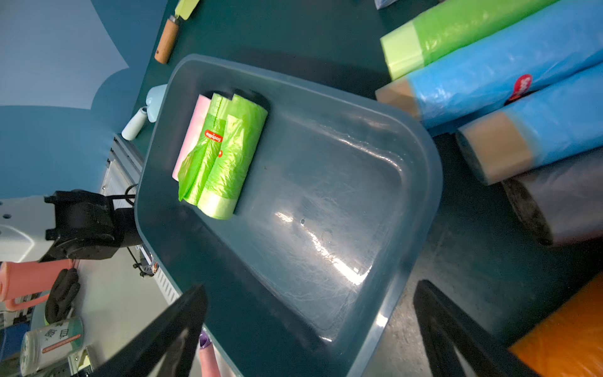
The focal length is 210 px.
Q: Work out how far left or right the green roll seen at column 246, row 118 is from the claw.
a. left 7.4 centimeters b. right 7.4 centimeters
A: a.
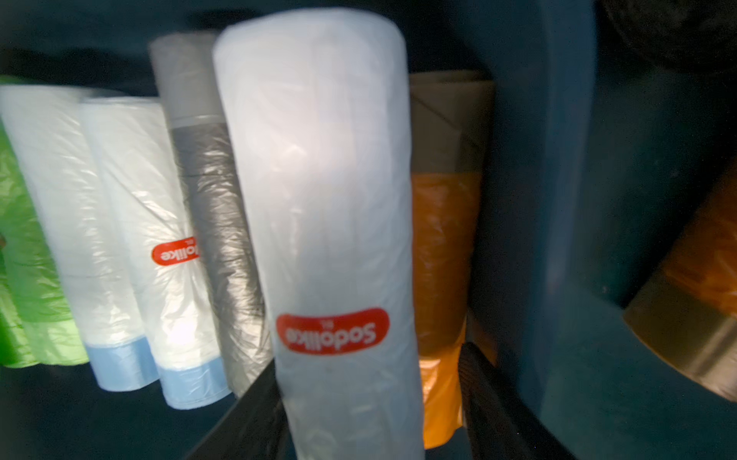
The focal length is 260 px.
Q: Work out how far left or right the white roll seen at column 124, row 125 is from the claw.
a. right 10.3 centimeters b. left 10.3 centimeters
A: b.
